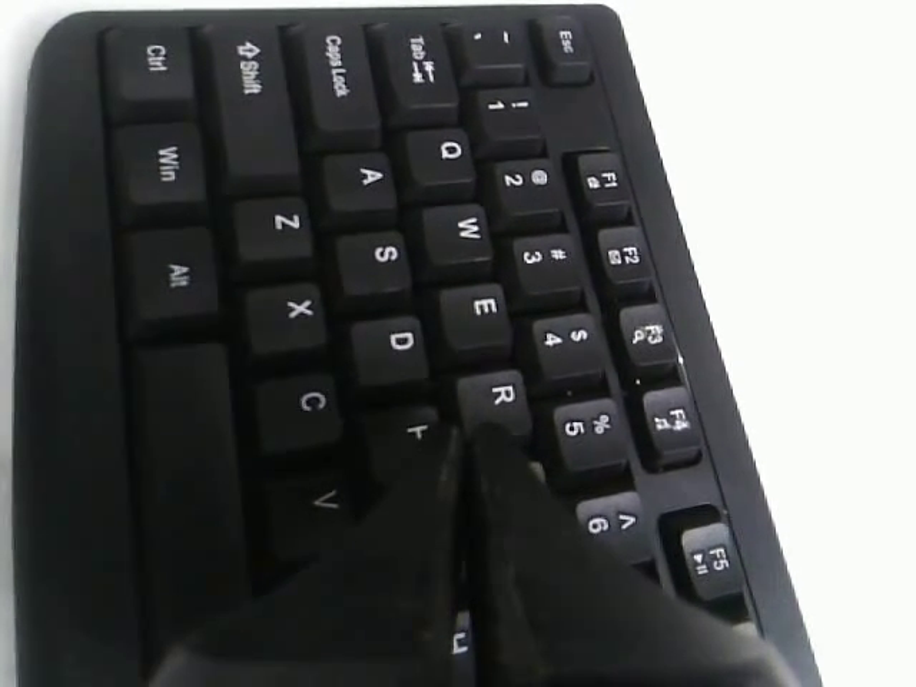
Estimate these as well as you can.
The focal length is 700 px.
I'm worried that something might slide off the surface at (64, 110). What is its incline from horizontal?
approximately 14°
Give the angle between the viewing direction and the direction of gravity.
approximately 21°
